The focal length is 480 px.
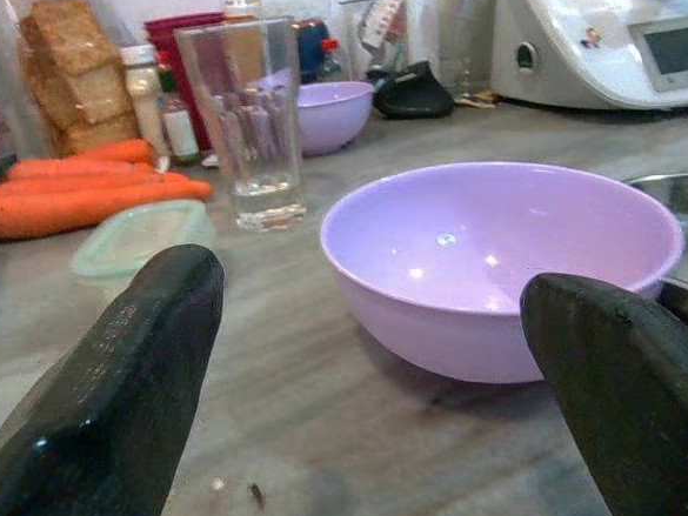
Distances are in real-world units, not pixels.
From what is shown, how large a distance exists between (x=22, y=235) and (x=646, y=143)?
0.56 metres

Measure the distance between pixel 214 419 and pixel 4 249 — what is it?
0.30 metres

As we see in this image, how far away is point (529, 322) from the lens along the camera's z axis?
0.10 meters

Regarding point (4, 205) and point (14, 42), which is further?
point (14, 42)

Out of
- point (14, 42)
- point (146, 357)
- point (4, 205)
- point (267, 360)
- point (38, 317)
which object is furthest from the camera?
point (14, 42)

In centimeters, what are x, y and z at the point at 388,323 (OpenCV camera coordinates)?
(1.6, 2.4, 17.2)

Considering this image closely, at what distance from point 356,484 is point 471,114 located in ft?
1.81

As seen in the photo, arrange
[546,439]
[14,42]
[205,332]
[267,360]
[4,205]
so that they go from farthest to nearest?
[14,42] > [4,205] > [267,360] > [546,439] > [205,332]

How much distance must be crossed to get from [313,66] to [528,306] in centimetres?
56.8

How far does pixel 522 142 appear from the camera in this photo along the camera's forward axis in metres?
0.49

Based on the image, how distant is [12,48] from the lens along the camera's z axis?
1.655 ft

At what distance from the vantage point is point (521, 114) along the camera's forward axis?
588mm

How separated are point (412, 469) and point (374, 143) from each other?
0.43 metres

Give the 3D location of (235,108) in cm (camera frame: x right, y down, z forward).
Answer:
(-7.3, -10.1, 32.0)

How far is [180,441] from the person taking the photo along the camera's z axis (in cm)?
8.0

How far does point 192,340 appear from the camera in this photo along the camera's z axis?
81 millimetres

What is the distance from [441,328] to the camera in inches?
6.17

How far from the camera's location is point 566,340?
87 millimetres

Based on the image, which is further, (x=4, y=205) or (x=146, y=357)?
(x=4, y=205)

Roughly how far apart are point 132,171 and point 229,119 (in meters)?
0.20

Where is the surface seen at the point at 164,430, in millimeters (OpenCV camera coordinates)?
(-27, 26, 72)

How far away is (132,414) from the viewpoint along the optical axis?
0.06 meters

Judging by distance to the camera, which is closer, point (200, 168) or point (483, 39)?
point (200, 168)
